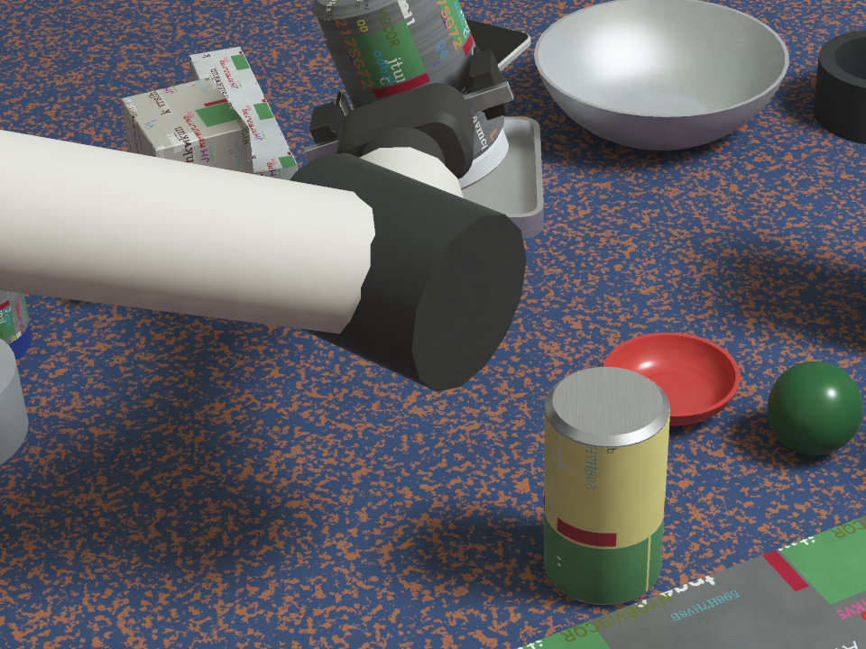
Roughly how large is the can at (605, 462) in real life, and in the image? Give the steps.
Actual size ≈ 13.2 cm
Endpoints: (603, 604), (608, 367)
Apparent size = √((608 − 603)² + (604 − 367)²) = 237 px
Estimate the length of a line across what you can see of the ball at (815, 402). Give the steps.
Actual size ≈ 5.5 cm
Endpoints: (815, 361), (815, 454)
Apparent size = 454 − 361 = 93 px
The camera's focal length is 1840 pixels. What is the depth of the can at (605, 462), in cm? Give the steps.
Depth = focal length × actual size / apparent size = 1840 × 13.2 / 237 = 102.5 cm
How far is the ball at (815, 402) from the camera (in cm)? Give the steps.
Depth = focal length × actual size / apparent size = 1840 × 5.5 / 93 = 108.8 cm
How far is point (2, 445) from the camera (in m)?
1.127
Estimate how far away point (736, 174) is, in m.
1.378
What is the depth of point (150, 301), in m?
0.872
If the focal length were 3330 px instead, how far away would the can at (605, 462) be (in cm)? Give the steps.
Depth = focal length × actual size / apparent size = 3330 × 13.2 / 237 = 185.5 cm
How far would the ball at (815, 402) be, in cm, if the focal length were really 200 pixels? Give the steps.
Depth = focal length × actual size / apparent size = 200 × 5.5 / 93 = 11.8 cm
